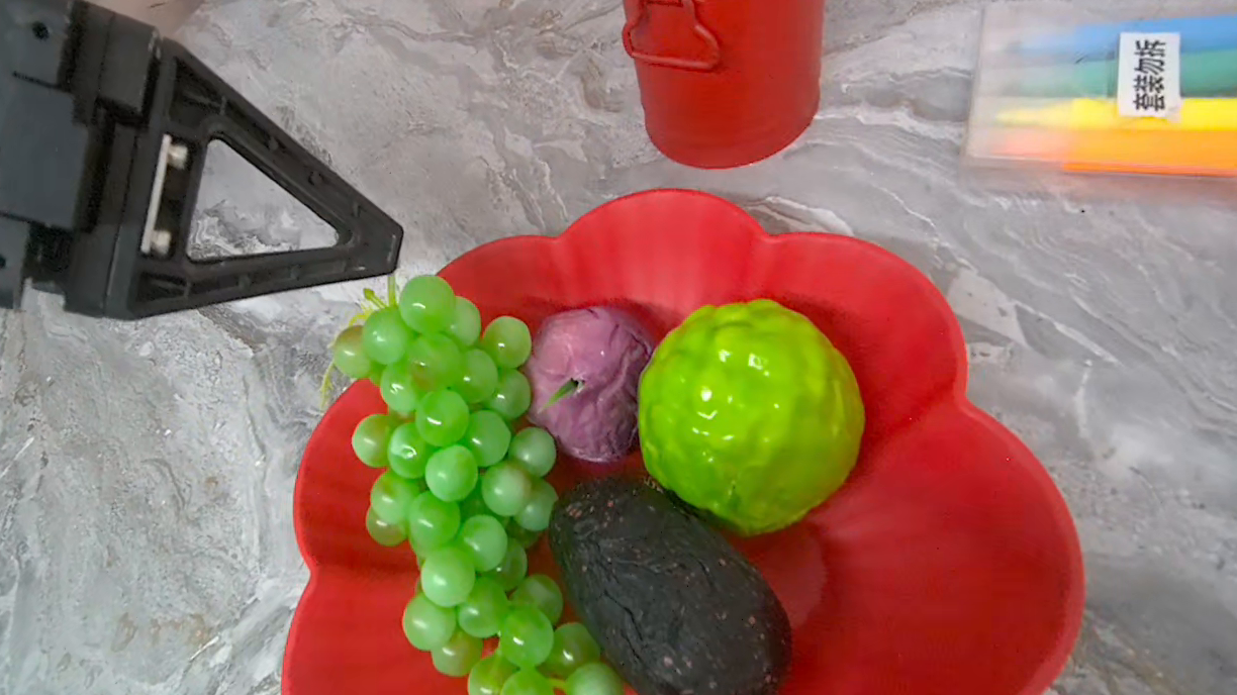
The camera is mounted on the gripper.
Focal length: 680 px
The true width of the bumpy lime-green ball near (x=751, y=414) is 2.9 in.
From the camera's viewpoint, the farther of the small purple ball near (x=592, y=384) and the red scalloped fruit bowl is the small purple ball.
